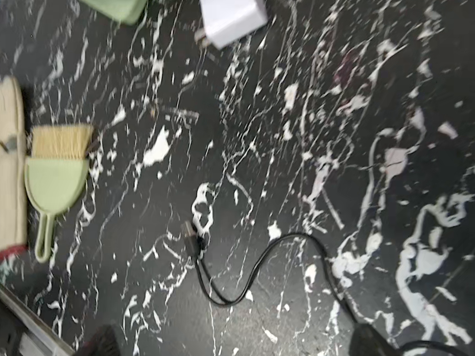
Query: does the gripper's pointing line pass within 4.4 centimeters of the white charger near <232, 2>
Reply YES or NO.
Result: NO
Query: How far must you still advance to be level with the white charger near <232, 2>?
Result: 23.8 centimeters
